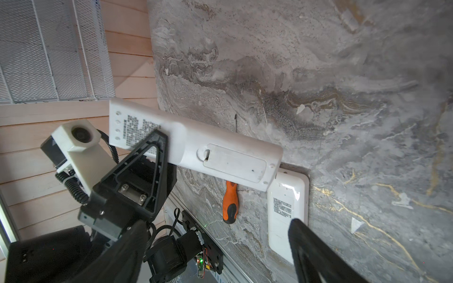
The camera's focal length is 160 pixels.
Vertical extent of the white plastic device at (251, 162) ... 7.1 in.
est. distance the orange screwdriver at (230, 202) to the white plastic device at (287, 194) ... 4.8 in.
